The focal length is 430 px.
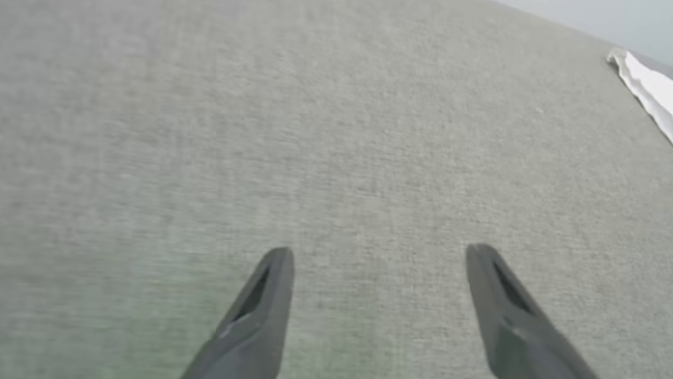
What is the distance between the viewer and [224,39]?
8.45 inches

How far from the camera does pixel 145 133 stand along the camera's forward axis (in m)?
0.17

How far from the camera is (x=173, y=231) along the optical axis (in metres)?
0.15

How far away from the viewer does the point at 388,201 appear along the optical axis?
177mm

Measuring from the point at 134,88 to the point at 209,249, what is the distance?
8.0 cm

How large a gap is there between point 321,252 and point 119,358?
0.225 ft

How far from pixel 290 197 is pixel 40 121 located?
0.09m

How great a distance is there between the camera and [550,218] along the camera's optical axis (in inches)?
7.62

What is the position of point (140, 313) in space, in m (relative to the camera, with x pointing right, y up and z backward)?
(-0.059, -0.037, -0.135)

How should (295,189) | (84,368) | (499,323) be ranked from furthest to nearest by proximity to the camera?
(295,189), (84,368), (499,323)

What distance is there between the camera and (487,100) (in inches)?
9.37

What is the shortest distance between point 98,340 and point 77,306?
0.01 meters

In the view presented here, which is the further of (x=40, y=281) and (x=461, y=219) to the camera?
(x=461, y=219)

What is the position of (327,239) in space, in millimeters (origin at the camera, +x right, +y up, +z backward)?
(-4, -18, -161)

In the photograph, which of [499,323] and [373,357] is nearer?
[499,323]

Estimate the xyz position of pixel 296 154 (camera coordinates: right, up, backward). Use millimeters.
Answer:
(-17, 15, -181)

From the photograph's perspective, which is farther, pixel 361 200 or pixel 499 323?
pixel 361 200

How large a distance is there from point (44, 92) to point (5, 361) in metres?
0.10

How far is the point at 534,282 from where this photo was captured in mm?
171

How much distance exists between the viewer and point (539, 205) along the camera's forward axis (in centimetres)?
19.7

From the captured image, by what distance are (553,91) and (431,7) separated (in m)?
0.10

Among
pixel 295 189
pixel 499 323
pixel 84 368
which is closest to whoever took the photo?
pixel 499 323

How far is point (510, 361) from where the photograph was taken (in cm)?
7.6
